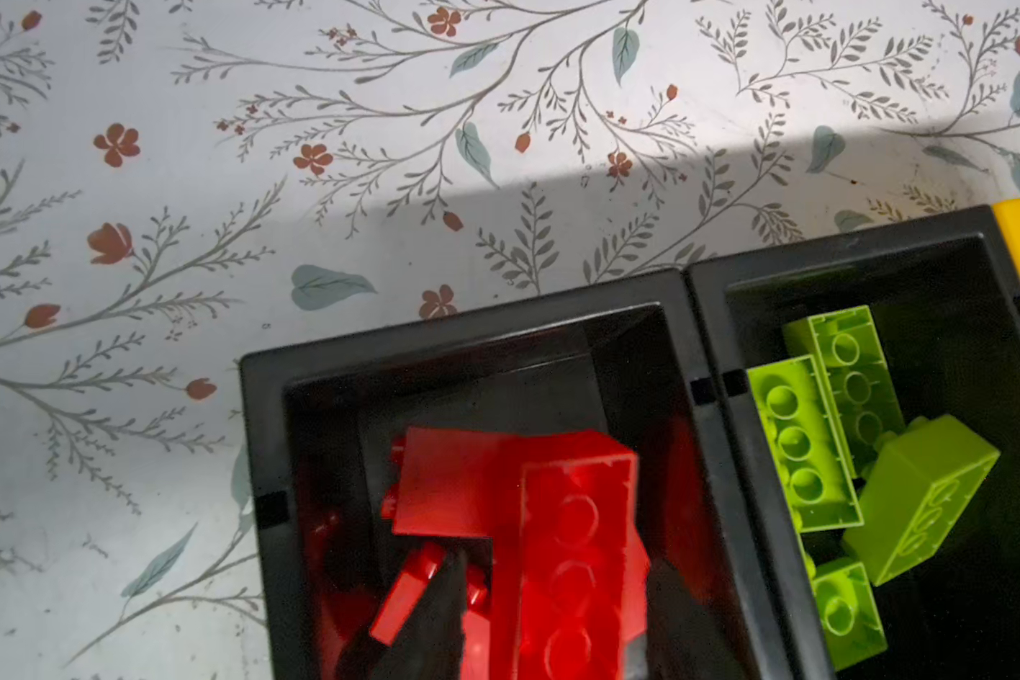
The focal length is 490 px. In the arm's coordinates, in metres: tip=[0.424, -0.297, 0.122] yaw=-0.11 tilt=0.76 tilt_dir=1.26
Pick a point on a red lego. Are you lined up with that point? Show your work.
Red lego: pixel (576, 554)
Going straight down, the gripper lands at: (523, 546)
Offset right in the image ~ 0.014 m
Offset up in the image ~ -0.002 m
Image right, in the arm's axes = (cos(yaw), sin(yaw)) = (cos(-0.11), sin(-0.11)) = (0.994, -0.110)
Image up, in the arm's axes = (-sin(yaw), cos(yaw)) = (0.110, 0.994)
Move = offset right * image right + offset up * image up = 0.014 * (0.994, -0.110) + (-0.002) * (0.110, 0.994) = (0.014, -0.004) m
New position = tip + move = (0.424, -0.297) + (0.014, -0.004) = (0.438, -0.301) m
Distance to move = sqrt(0.014**2 + (-0.004)**2) = 0.015 m
Lined up (within 0.02 m)? 0.015 < 0.02, so yes
